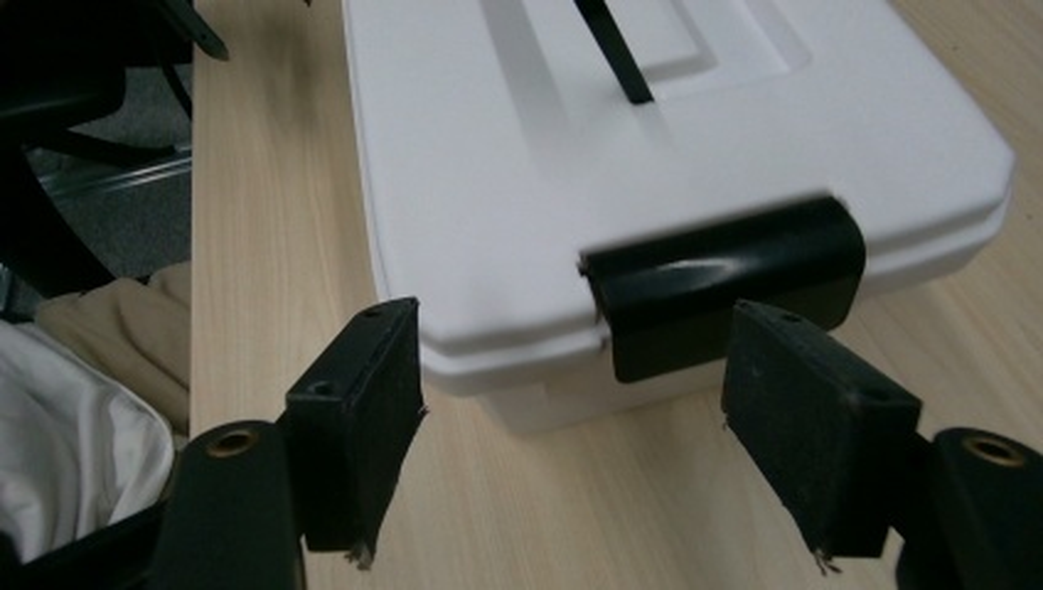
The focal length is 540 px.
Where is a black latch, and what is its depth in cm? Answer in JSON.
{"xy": [781, 256], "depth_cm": 13.5}
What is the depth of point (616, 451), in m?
0.26
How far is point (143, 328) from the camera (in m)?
0.40
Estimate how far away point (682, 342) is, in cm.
14.1
